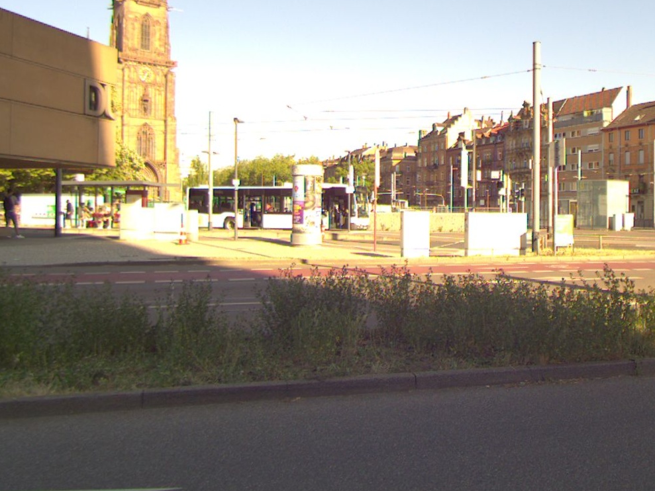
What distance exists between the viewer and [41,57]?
24356 mm

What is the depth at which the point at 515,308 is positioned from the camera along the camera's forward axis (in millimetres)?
5897

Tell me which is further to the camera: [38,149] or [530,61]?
[38,149]

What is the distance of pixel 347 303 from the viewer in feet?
22.9

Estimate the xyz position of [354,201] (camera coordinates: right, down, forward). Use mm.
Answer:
(1762, -2615, 39863)

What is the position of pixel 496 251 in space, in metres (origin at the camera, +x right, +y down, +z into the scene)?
(4.75, 0.18, 17.86)

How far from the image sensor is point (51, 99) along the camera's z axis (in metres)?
24.8

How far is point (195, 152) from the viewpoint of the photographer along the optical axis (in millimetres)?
80768

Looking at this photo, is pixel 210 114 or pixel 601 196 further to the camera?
pixel 601 196

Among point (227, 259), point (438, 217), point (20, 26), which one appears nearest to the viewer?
point (227, 259)

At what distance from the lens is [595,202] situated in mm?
53441

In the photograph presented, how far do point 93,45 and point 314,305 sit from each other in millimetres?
23111

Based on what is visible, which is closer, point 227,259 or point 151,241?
point 227,259

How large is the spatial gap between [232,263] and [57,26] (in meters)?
13.9

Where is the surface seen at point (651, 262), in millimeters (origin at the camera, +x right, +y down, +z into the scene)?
(8440, 447, 16108)

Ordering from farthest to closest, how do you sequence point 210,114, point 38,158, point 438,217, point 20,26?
point 438,217, point 210,114, point 38,158, point 20,26

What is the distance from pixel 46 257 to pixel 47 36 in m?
9.82

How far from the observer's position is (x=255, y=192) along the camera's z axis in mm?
44120

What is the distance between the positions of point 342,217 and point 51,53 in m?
20.5

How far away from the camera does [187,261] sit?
17.5 meters

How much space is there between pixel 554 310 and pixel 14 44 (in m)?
22.9

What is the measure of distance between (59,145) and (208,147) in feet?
51.6

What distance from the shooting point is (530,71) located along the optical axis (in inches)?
865
